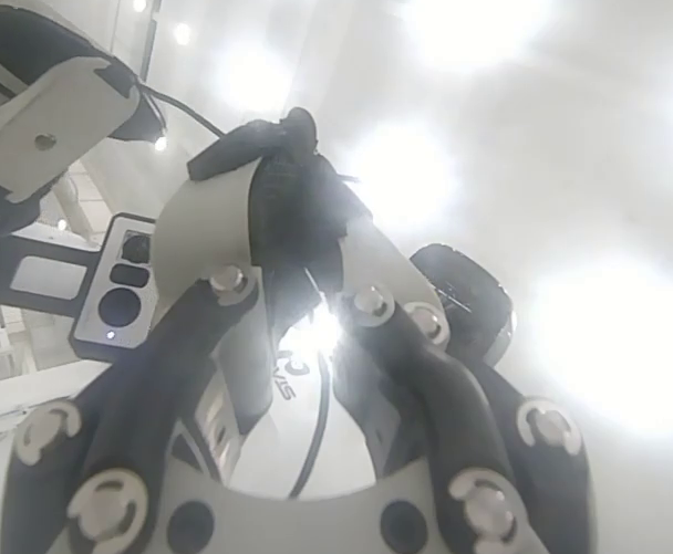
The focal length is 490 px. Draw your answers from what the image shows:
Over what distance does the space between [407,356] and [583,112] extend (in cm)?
263.9

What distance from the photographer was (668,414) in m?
2.267

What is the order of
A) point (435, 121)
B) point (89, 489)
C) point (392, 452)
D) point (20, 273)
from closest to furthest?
point (89, 489) < point (392, 452) < point (20, 273) < point (435, 121)

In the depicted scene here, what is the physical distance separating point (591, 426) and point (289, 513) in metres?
2.810

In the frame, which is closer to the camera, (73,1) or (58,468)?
(58,468)

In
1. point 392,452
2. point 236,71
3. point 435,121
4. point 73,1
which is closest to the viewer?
point 392,452

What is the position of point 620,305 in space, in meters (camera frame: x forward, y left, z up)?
(2.288, -1.224, -0.087)

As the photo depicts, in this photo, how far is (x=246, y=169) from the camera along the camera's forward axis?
0.128 metres

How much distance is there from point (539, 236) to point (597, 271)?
33.0 cm

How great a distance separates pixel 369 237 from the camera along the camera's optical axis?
0.121m

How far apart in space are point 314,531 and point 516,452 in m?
0.033

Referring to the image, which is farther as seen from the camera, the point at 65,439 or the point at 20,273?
the point at 20,273

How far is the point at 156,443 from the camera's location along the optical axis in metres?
0.077

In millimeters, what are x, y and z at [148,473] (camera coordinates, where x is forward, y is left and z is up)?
(75, 26, -26)

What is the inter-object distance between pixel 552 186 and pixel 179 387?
9.032 ft

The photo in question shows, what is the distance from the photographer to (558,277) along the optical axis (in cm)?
258.8

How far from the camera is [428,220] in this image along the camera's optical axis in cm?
301.2

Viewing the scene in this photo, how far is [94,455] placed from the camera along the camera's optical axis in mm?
76

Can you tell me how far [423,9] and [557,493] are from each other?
3099mm

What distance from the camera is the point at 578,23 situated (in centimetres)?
222.8

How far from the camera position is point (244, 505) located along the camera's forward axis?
0.247 feet

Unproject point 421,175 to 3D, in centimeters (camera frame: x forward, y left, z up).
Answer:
(295.9, -50.9, 64.5)
